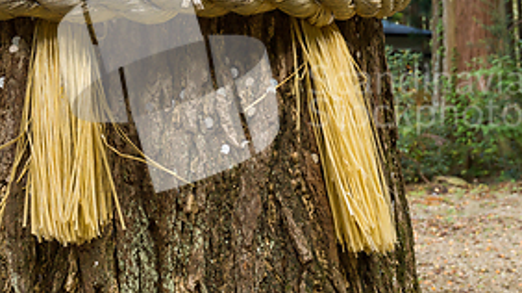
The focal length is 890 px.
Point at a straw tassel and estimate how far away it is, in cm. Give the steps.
Location: (347, 141)
Opposite edges: (319, 28), (372, 251)
Apparent size = √((372 − 319)² + (251 − 28)²) = 229 px
Physical size ≈ 45.0 cm
Distance from the camera = focal length × physical size ÷ apparent size = 890 × 45.0 ÷ 229 = 174.9 cm
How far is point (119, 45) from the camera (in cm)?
173.9
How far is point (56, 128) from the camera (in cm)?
172.7
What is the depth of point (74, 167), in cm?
172.3
